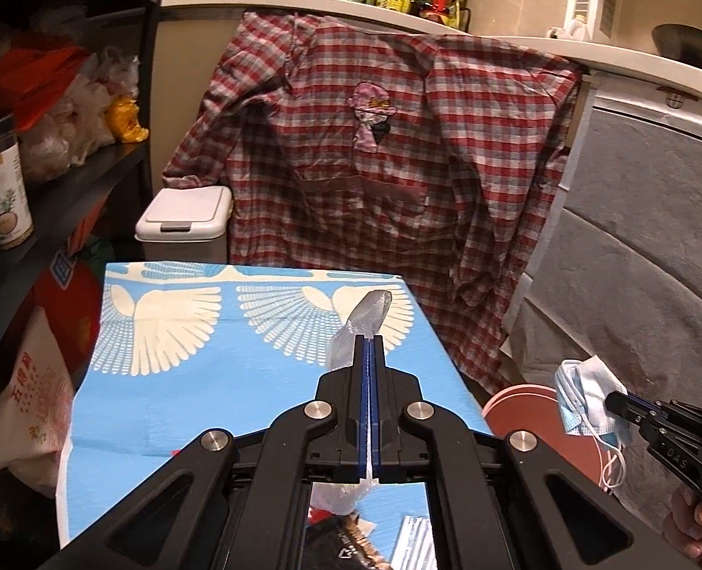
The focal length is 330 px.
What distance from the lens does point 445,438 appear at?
7.0 cm

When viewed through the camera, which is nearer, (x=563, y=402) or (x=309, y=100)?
(x=563, y=402)

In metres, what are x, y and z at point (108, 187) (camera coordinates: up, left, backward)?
(0.163, 0.441, -0.458)

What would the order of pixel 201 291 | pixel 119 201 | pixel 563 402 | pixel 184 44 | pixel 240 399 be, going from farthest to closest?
pixel 119 201
pixel 184 44
pixel 201 291
pixel 240 399
pixel 563 402

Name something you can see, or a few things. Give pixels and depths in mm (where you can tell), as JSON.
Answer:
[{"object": "crumpled clear plastic bag", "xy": [367, 315]}, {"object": "light blue pleated face mask", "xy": [584, 395], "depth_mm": 219}, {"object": "round pink plastic basin", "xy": [520, 406], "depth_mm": 479}]

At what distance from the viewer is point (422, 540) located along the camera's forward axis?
0.231 metres

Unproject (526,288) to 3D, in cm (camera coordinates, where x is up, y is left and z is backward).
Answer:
(-1.2, -34.4, -58.8)

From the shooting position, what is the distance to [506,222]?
0.553m

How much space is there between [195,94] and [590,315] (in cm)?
91.9

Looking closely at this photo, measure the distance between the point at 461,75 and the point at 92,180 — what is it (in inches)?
27.03

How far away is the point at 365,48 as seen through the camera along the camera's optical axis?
1.862ft

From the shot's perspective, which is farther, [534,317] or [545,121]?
[534,317]

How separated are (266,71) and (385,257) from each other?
520 millimetres

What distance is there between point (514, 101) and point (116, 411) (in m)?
0.753

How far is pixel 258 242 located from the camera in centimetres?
83.8

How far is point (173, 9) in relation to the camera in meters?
0.468

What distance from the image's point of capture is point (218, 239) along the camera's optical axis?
638mm

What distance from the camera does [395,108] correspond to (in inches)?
23.92
